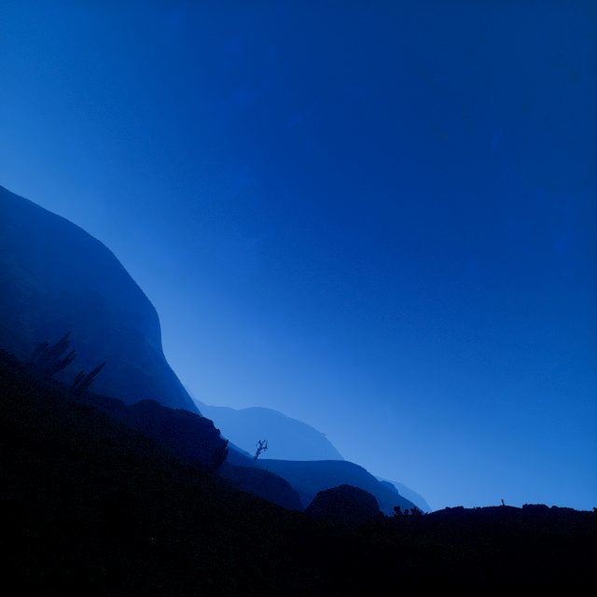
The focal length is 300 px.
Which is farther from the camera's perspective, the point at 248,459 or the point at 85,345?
the point at 248,459

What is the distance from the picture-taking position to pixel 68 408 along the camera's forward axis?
15.0 metres

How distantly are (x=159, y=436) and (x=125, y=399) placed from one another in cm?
3622

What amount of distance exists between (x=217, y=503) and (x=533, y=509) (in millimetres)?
11542

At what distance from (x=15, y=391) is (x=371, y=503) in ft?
84.9

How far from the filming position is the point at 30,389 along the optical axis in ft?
44.6

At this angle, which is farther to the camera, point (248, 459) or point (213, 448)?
point (248, 459)

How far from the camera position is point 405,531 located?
36.0 ft

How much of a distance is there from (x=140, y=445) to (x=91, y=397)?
25.5m

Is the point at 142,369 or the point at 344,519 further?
the point at 142,369

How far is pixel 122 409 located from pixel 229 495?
35153mm

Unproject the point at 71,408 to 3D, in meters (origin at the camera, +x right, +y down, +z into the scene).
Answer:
(-11.28, 5.44, 14.83)

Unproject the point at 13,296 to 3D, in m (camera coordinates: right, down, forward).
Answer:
(-60.12, -0.49, 62.97)

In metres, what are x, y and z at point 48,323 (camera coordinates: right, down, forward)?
(-54.44, 5.39, 65.12)

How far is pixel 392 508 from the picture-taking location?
72.8 meters

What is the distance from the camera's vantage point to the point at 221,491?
42.0 ft

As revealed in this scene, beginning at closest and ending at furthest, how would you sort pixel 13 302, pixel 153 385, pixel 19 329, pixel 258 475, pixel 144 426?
pixel 144 426 → pixel 258 475 → pixel 19 329 → pixel 13 302 → pixel 153 385

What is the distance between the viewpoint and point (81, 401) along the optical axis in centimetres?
2486

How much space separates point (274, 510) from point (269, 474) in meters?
40.5

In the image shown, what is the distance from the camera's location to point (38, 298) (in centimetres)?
6931

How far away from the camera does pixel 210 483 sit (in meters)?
15.0

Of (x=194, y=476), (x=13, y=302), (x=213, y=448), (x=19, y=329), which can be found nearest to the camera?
(x=194, y=476)

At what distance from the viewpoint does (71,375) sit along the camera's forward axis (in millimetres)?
49500
